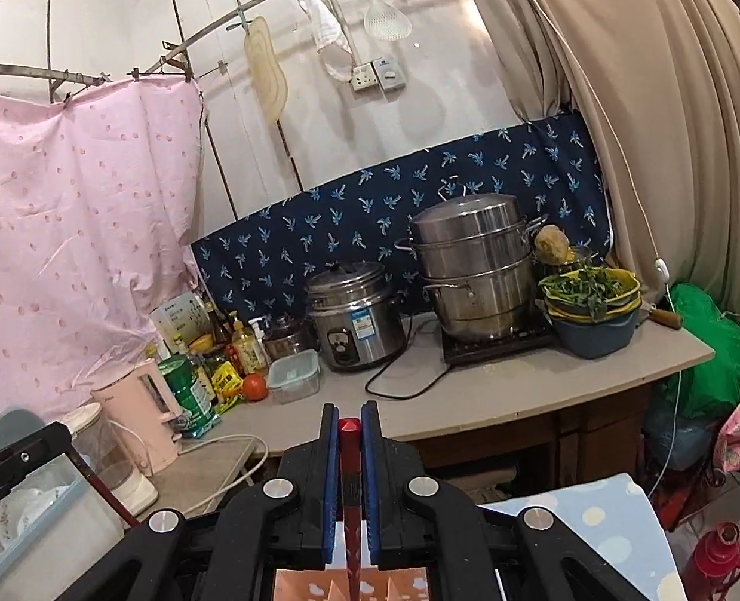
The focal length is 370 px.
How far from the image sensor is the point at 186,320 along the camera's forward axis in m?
1.19

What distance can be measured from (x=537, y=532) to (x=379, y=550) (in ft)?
0.11

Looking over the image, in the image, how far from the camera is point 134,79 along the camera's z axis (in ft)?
2.97

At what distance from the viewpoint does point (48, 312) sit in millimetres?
632

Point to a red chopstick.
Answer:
[353, 549]

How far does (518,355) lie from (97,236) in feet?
3.93

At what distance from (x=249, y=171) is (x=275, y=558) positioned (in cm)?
138.8

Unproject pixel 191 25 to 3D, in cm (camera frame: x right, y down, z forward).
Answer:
(-70.0, -114.3, 106.8)

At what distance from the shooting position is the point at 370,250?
1.19 m

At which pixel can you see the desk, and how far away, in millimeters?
(587, 526), 368 millimeters

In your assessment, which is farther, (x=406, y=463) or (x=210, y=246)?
(x=210, y=246)

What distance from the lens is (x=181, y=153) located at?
1146 mm

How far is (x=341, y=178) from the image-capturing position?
112.5 cm

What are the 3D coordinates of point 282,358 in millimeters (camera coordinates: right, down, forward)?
(-260, 171, 1075)

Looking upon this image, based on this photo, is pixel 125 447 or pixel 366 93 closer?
pixel 125 447

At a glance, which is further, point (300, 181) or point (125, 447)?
point (300, 181)

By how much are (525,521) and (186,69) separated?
1570 millimetres

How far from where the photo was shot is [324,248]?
1.21 meters

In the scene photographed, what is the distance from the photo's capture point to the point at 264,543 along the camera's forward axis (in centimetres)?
5.8
